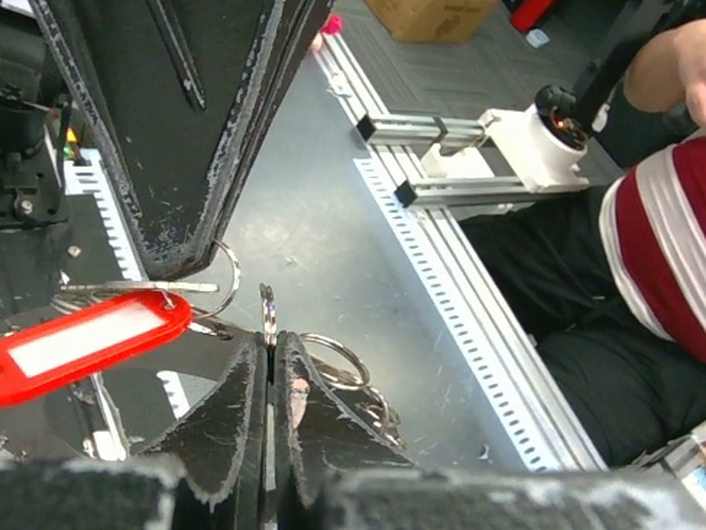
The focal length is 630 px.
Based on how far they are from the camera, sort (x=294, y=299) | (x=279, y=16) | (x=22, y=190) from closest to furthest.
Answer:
(x=279, y=16), (x=22, y=190), (x=294, y=299)

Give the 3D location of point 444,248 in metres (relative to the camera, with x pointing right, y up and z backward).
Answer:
(0.112, 0.021, -0.806)

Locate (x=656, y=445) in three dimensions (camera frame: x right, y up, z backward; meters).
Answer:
(0.380, -0.228, -0.835)

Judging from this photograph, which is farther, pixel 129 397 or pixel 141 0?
pixel 129 397

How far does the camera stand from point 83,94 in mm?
126

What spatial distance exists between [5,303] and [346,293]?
1.095 feet

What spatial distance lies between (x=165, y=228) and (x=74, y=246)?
0.427m

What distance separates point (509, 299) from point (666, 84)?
0.358 m

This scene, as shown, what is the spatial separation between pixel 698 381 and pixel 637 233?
0.213m

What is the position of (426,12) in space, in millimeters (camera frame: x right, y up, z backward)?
(335, 1191, -3012)

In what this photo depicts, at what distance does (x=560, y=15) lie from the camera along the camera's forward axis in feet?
14.202

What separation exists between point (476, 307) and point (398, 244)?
122 millimetres

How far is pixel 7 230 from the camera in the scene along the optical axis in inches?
18.99

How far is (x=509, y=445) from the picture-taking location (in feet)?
2.202

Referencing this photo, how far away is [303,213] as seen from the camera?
69.6 cm

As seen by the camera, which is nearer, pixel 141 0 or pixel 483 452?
pixel 141 0

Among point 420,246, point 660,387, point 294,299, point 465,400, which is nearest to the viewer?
point 294,299

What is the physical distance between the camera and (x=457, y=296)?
0.766m

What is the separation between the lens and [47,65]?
42.8 cm

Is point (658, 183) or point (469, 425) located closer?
point (469, 425)

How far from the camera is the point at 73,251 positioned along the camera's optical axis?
506 mm

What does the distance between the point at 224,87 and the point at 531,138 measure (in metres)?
0.889

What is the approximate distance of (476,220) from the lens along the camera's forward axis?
99.9cm
